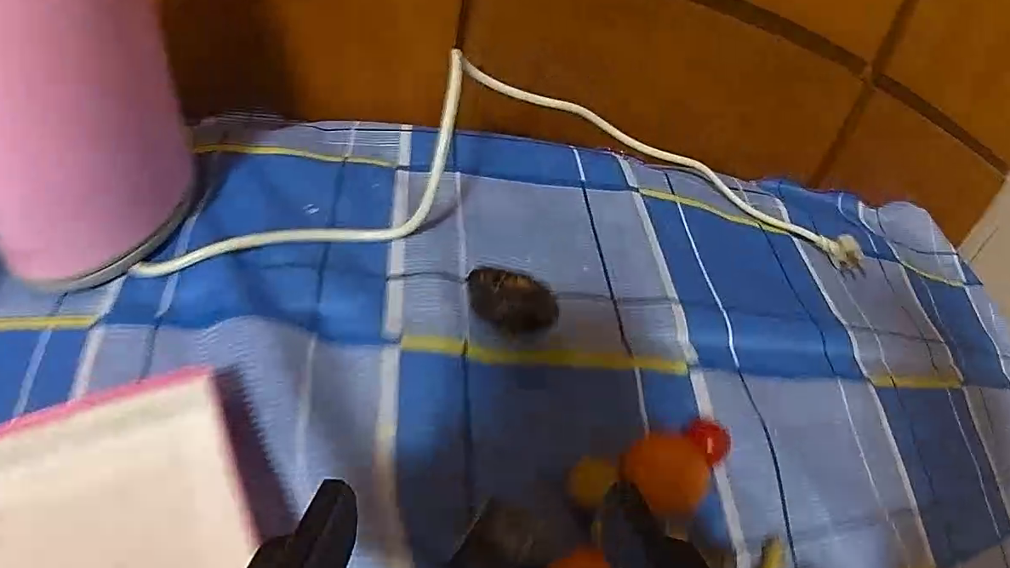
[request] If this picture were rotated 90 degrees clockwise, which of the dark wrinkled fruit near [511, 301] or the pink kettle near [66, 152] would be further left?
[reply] the dark wrinkled fruit
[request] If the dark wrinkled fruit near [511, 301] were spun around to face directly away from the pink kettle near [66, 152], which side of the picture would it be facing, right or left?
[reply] right
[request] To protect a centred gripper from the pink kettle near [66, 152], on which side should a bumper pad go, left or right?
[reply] left
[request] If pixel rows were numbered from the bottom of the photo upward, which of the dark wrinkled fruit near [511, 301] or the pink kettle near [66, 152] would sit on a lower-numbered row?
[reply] the dark wrinkled fruit
